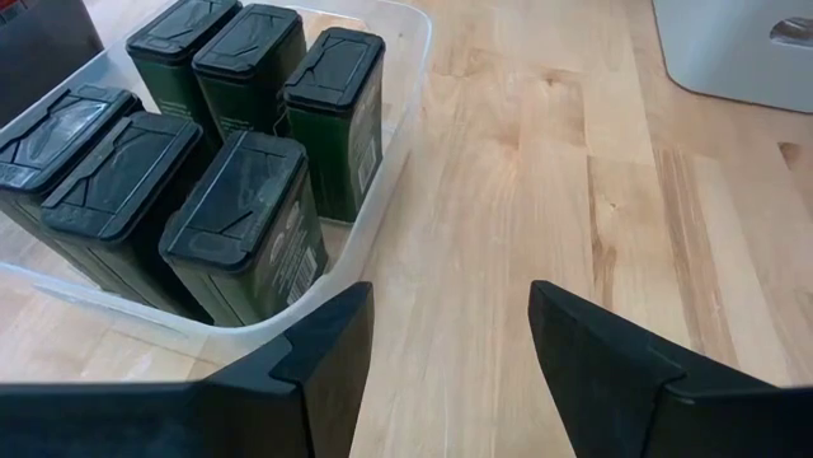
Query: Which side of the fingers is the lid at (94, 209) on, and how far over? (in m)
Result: 0.111 metres to the left
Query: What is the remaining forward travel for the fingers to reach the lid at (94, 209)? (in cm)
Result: 2.9 centimetres
